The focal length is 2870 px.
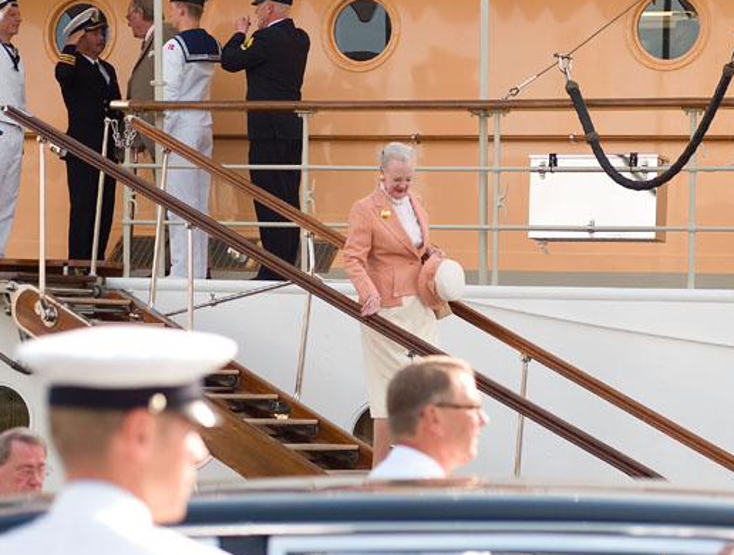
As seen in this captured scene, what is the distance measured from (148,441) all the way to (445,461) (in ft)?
10.8

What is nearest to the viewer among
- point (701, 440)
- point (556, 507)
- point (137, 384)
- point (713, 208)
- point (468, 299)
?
point (137, 384)

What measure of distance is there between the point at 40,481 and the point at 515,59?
10.6m

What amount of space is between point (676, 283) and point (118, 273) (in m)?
3.60

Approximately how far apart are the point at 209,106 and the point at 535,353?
3891 millimetres

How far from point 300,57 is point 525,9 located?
2462mm

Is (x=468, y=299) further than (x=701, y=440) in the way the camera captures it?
Yes

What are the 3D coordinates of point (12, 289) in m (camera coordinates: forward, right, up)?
(14.08, -1.74, -0.06)

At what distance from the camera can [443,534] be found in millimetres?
4623

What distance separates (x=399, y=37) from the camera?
19.9m

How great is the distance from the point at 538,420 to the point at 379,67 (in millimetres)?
8753

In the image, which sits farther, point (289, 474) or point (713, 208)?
point (713, 208)

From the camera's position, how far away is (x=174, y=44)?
17904 mm

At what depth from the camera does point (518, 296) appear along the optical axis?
1536 cm

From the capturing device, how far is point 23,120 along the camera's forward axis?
13958mm

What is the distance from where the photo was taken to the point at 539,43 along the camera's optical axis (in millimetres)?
19639

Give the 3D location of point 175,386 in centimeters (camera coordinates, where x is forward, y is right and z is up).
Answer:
(376, -25, -14)

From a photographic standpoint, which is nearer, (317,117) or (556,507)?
(556,507)

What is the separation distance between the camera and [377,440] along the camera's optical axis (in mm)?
12763

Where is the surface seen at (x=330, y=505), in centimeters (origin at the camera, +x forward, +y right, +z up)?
(468, -6, -37)

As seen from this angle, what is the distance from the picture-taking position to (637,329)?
15119mm

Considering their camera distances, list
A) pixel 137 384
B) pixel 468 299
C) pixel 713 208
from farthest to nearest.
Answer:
pixel 713 208, pixel 468 299, pixel 137 384

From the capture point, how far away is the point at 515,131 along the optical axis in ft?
63.7
